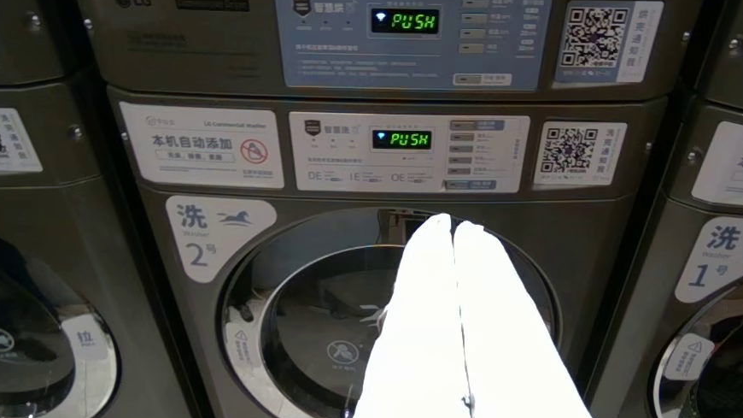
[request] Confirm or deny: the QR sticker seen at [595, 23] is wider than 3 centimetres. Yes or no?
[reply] yes
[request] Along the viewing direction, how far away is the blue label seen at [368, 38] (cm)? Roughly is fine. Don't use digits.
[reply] fifty-nine centimetres
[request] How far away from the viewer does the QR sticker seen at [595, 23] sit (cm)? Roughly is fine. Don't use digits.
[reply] fifty-nine centimetres
